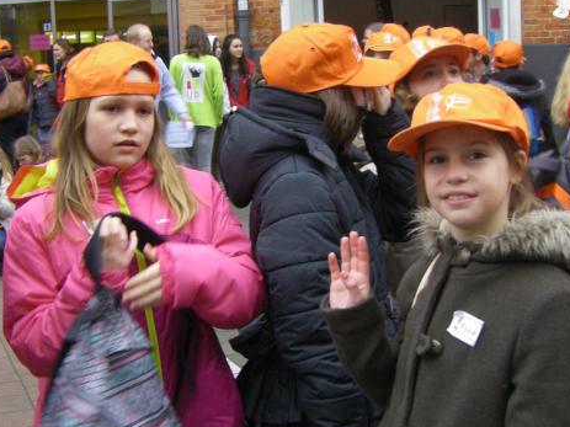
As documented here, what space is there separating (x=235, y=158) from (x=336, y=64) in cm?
43

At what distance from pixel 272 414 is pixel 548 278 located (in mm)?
1021

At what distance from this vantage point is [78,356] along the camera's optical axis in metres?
2.41

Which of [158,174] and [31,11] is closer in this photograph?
[158,174]

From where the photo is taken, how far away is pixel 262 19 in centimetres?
1457

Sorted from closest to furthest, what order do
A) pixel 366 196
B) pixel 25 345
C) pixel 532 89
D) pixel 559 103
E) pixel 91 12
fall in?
pixel 25 345
pixel 366 196
pixel 559 103
pixel 532 89
pixel 91 12

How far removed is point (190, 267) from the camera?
8.51 feet

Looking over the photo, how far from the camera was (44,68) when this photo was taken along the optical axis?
13439 millimetres

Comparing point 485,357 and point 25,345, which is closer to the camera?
point 485,357

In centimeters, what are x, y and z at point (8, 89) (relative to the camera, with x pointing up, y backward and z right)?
(155, -1269, -346)

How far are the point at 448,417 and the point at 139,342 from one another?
77 cm

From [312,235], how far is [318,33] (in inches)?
26.2

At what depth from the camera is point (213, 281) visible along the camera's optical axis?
263 cm

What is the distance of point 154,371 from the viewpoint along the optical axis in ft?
8.26

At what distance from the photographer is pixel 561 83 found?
16.9ft

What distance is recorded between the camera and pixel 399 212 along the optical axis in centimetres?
390

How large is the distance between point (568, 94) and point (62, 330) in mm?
3316

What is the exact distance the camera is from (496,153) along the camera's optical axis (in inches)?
92.5

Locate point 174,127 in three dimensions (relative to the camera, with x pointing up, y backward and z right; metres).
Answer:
(0.94, -11.18, -1.21)

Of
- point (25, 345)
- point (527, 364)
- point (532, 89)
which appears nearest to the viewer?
point (527, 364)

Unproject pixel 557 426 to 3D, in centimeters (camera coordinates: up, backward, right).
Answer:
(-42, -207, 54)

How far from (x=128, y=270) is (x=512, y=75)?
426cm

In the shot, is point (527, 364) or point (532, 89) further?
point (532, 89)
